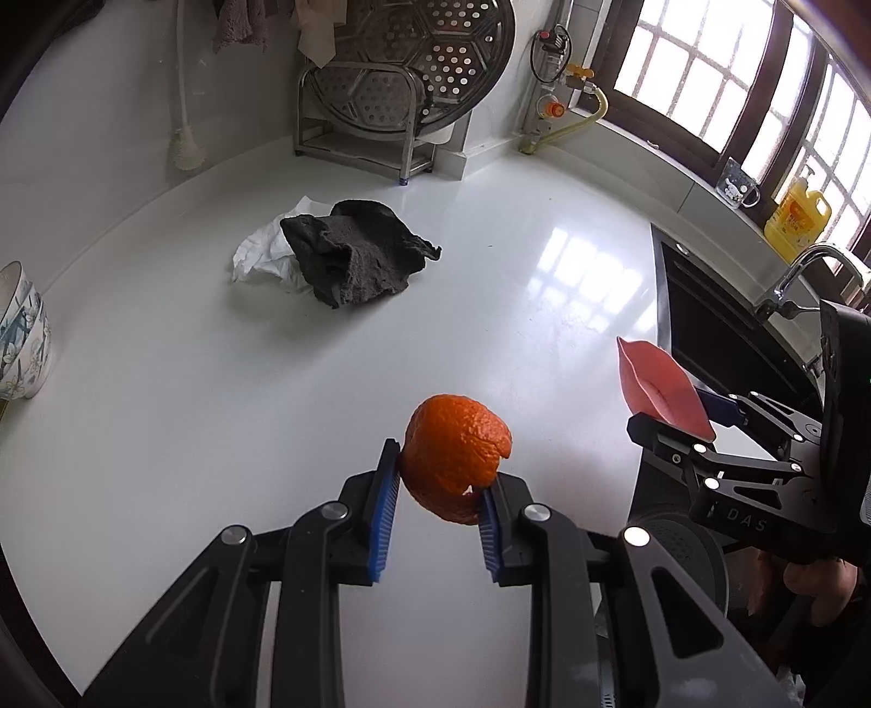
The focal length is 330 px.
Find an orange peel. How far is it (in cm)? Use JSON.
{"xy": [455, 455], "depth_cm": 9.4}
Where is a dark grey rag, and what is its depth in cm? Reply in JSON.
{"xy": [354, 256], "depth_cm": 20.7}
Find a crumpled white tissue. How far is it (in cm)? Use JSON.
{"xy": [264, 252], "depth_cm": 28.2}
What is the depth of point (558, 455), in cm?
21.8
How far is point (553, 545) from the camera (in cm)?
6.3
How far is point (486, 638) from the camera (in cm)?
14.2
